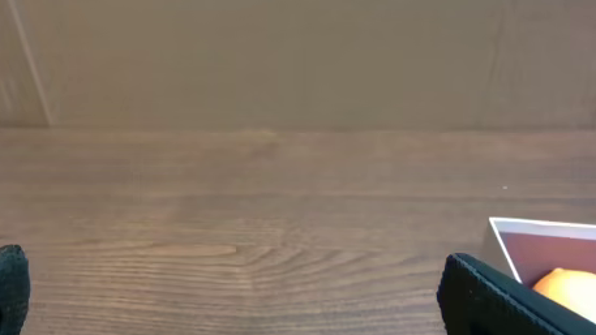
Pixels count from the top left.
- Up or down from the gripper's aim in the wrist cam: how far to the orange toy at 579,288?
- down 5.9in
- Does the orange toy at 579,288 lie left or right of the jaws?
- right
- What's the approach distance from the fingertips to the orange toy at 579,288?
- 5.1in
